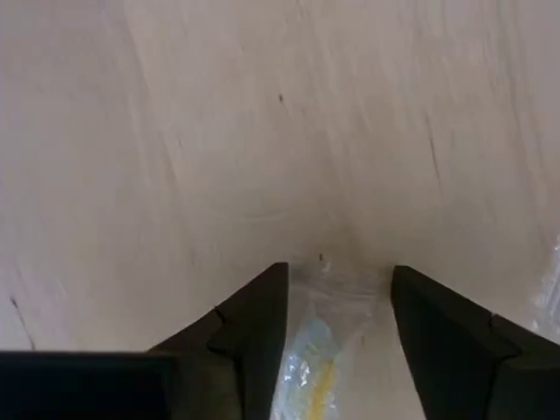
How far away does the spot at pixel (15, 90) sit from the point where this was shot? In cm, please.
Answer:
Around 11.6 centimetres
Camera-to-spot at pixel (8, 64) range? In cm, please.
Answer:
Around 11.5 centimetres
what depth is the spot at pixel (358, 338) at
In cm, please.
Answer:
Around 10.8 centimetres
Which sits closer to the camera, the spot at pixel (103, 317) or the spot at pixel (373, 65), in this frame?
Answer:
The spot at pixel (373, 65)
